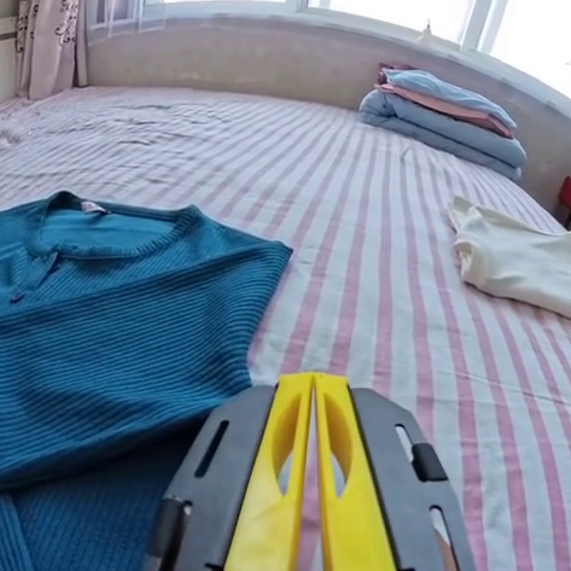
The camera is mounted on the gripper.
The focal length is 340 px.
(1) What depth does the camera see point (322, 188) at?
Solution: 64.4 centimeters
(2) What depth does the camera see point (567, 194) at?
Solution: 158.8 centimeters
(3) What depth does the camera see point (194, 83) at?
Solution: 181.8 centimeters
(4) What depth does the camera see point (347, 355) at?
Solution: 30.3 centimeters
(5) What depth does the camera see point (123, 437) at?
Solution: 19.3 centimeters
